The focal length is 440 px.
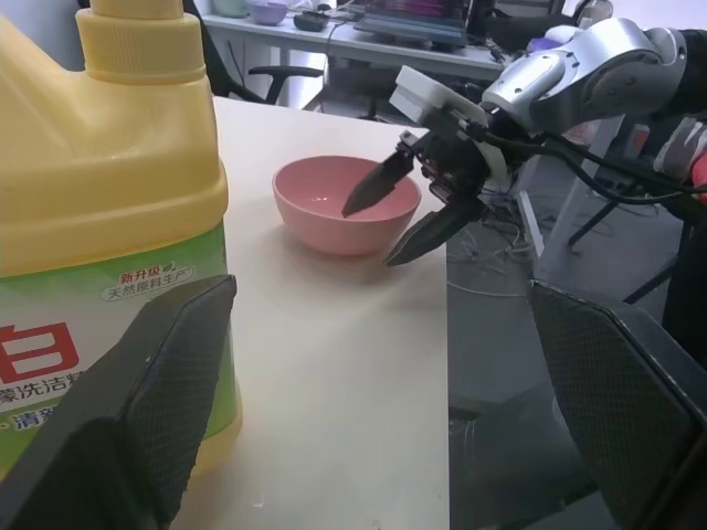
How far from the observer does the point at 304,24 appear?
4.097ft

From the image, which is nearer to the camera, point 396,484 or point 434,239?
point 396,484

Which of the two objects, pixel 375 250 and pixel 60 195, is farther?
pixel 375 250

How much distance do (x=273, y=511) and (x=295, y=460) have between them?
30 millimetres

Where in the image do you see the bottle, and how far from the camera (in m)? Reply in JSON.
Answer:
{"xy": [98, 220], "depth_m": 0.115}

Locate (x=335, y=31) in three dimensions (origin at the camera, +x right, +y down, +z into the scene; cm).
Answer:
(-5.2, -70.3, 128.7)

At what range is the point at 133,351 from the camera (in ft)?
0.21

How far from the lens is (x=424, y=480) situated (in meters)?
0.24

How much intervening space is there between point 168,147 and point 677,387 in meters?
0.13

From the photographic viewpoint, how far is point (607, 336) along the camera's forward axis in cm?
7.2

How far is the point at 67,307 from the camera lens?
0.411 ft

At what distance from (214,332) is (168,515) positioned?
33 millimetres

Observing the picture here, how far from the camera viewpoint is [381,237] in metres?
0.38

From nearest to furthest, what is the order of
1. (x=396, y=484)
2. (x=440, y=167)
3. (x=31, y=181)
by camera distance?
(x=31, y=181)
(x=396, y=484)
(x=440, y=167)

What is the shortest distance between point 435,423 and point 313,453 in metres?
0.08

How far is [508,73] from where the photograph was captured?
1.090 ft

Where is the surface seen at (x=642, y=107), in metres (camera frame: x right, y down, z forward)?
(0.223, -0.123, 0.330)

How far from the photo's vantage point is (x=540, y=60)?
32.4cm
